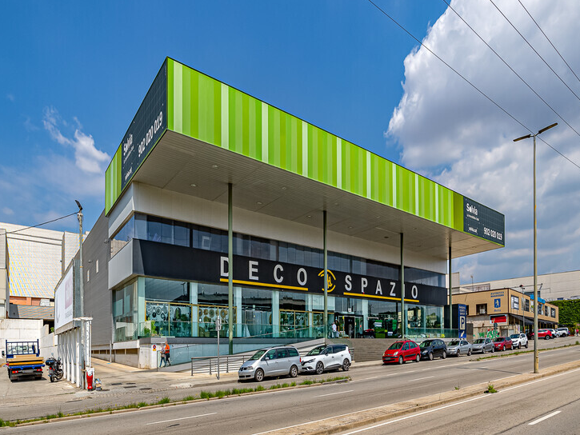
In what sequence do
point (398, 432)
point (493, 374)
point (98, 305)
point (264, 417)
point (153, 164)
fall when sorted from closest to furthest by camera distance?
point (398, 432)
point (264, 417)
point (493, 374)
point (153, 164)
point (98, 305)

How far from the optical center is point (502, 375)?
2212 cm

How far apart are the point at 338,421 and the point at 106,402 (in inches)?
391

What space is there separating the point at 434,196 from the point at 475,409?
117 ft

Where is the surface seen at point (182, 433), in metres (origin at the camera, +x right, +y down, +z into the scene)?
(-2.35, 4.74, 10.69)

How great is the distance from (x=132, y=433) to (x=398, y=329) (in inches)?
1618

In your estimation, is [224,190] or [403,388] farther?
[224,190]

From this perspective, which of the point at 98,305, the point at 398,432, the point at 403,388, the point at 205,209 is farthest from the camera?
the point at 98,305

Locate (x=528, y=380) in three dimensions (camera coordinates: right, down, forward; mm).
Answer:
(9445, 6452, 19651)

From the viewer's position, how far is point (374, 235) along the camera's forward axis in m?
50.3

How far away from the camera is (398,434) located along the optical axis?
9849mm

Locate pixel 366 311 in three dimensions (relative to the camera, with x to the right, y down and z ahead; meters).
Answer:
(7.87, 9.64, 50.51)

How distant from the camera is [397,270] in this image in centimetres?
5550

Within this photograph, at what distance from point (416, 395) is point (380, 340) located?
1043 inches

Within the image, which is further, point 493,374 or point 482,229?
point 482,229

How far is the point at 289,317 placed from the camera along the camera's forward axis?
138 ft

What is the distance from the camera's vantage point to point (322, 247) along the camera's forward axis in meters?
46.3

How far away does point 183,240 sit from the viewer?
3592 cm

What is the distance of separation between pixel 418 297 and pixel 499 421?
47.7 meters

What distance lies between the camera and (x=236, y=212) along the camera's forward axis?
130ft

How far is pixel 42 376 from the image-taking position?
29535mm

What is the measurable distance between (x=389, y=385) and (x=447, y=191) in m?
32.0

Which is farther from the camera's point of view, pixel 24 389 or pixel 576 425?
pixel 24 389
